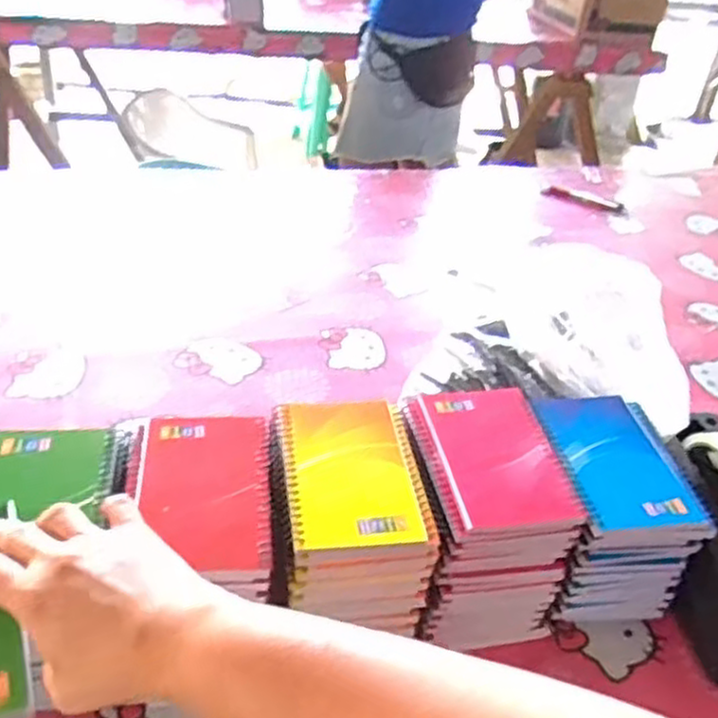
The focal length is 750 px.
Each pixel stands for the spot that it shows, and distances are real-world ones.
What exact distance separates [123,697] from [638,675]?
15.04 inches

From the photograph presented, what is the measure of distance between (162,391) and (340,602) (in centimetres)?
34.7

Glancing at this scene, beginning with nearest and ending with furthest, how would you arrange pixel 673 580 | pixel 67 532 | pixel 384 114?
pixel 67 532
pixel 673 580
pixel 384 114

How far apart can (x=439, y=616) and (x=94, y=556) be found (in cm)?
25.7

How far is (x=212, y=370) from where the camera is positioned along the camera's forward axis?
0.78m

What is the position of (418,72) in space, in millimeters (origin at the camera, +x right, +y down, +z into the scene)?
(139, -675, 1776)

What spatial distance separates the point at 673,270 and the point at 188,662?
934 mm

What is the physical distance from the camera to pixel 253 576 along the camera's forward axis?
0.44 m

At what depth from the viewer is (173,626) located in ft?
1.10

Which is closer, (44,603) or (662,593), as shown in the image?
(44,603)

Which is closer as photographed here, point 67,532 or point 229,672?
point 229,672

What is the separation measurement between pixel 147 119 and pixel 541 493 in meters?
1.94

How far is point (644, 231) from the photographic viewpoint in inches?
45.66

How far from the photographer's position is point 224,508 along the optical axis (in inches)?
18.57

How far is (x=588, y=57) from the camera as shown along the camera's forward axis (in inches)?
81.41

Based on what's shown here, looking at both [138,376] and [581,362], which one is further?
[138,376]

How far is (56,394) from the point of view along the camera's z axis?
727 mm

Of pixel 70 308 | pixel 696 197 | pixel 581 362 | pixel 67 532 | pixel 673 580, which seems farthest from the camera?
pixel 696 197

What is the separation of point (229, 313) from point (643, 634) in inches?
21.09

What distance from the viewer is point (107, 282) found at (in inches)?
35.15

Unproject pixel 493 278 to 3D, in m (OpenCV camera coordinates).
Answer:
(0.163, -0.097, 0.915)

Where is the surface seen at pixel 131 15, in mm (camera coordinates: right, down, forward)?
(-635, -958, 2103)

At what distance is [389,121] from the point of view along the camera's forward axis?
6.040ft
